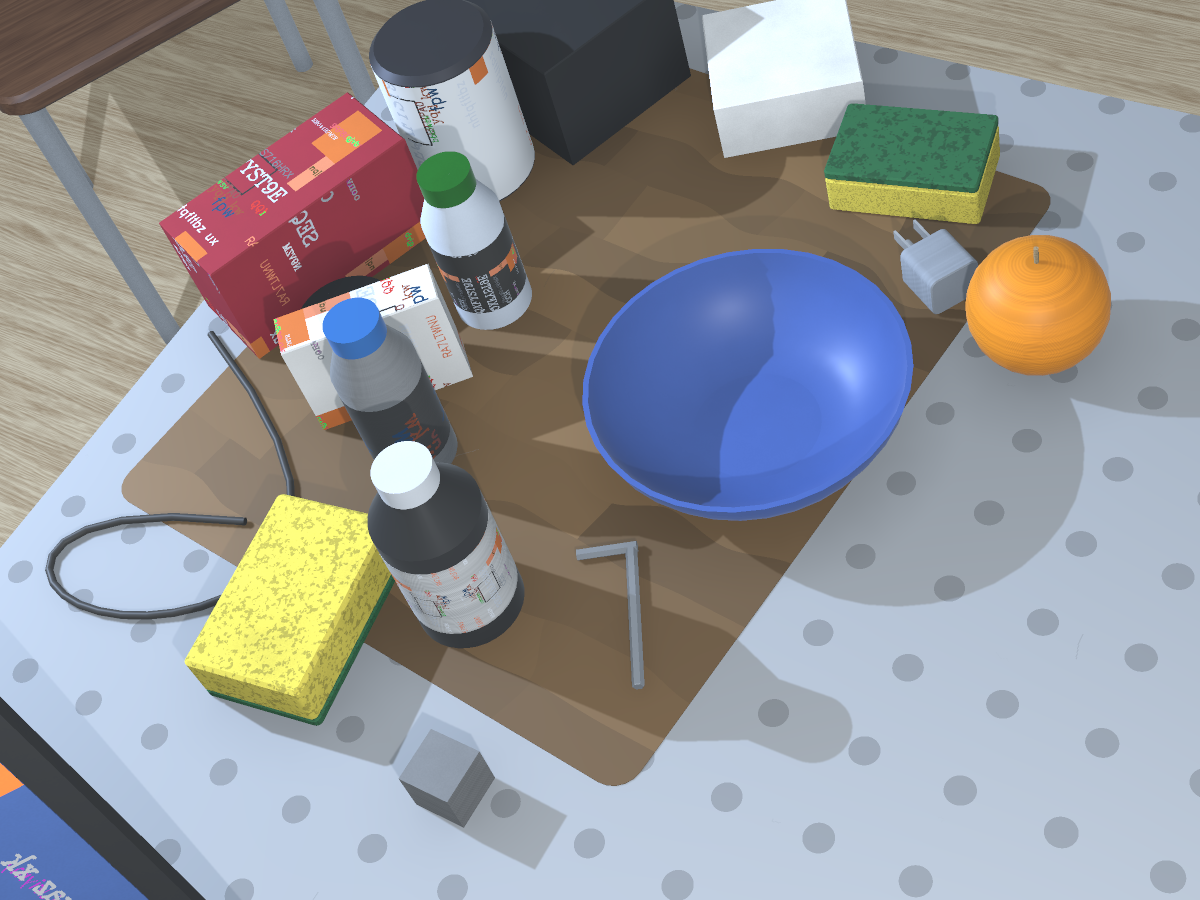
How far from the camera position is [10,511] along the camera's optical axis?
231.6 cm

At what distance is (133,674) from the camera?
0.940 m

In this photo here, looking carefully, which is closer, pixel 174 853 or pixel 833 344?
pixel 174 853

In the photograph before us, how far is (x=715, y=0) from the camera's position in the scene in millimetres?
2609

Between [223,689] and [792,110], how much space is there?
1.519 ft

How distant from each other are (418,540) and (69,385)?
5.653ft

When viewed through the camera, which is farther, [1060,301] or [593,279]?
[593,279]

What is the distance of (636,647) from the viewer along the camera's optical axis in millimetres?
876

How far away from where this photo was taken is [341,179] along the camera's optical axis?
101.8cm

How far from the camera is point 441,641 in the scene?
0.905m

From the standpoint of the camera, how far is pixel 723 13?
3.558 ft

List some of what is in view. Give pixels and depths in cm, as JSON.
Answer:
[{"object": "hex key", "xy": [632, 600], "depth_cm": 89.3}]

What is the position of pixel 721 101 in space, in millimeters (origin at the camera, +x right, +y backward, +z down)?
(71, -1039, -204)

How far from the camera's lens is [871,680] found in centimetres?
84.5

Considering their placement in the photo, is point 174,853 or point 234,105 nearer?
point 174,853

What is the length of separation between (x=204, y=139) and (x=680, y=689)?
200.5 centimetres

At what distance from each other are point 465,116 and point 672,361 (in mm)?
196

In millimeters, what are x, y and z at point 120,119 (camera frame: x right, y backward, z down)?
(-741, -2746, -511)
